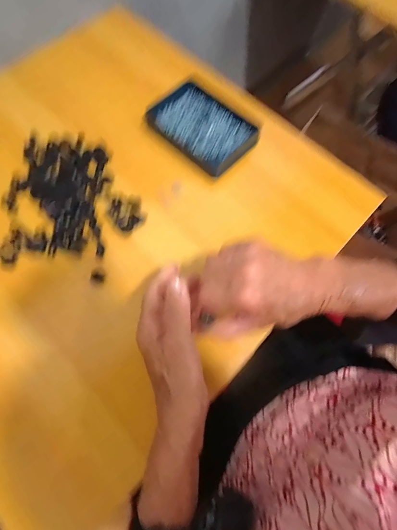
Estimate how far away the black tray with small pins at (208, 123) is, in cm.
42.8
